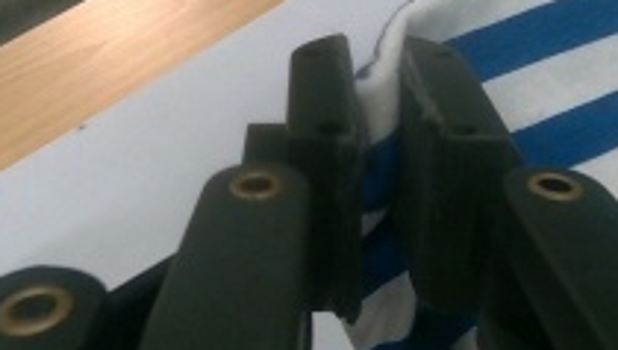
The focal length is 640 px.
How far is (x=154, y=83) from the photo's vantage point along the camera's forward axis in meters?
0.319

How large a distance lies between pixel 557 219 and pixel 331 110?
35 millimetres

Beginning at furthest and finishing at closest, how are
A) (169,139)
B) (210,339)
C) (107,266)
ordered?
1. (169,139)
2. (107,266)
3. (210,339)

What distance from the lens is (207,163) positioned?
11.43 inches

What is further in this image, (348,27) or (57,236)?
(348,27)

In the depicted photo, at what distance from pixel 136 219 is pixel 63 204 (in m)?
0.036

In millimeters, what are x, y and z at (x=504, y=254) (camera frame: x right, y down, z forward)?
(24, 10, 77)

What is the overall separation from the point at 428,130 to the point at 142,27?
1.026 feet

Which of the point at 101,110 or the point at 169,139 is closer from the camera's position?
the point at 169,139

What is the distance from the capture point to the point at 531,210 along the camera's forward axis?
7.4 centimetres

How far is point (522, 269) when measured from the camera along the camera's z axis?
7.2cm

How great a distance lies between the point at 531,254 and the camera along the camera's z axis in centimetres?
6.9

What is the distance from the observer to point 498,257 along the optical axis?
79 mm

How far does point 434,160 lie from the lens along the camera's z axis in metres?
0.086

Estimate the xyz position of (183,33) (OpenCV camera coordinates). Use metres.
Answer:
(-0.071, -0.081, 0.364)

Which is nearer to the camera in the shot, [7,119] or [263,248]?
[263,248]

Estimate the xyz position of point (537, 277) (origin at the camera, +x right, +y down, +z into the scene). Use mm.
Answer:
(25, 11, 68)

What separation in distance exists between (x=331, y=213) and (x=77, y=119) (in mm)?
283

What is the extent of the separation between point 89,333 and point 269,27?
0.286 meters

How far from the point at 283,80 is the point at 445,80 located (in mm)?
218

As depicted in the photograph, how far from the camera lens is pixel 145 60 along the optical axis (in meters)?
0.356

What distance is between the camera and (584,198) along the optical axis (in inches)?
2.97

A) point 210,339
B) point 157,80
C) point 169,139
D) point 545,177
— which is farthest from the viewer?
point 157,80
